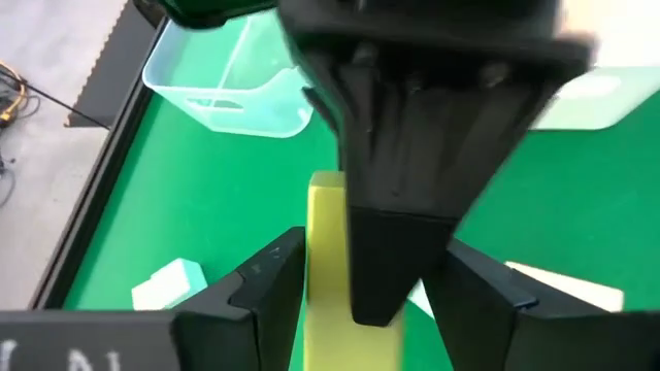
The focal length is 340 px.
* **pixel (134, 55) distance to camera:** 183.9 centimeters
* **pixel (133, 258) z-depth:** 32.0 centimeters
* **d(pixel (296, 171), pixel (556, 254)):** 21.3 centimeters
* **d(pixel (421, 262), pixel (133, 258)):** 32.2 centimeters
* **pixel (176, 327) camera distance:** 3.5 centimeters
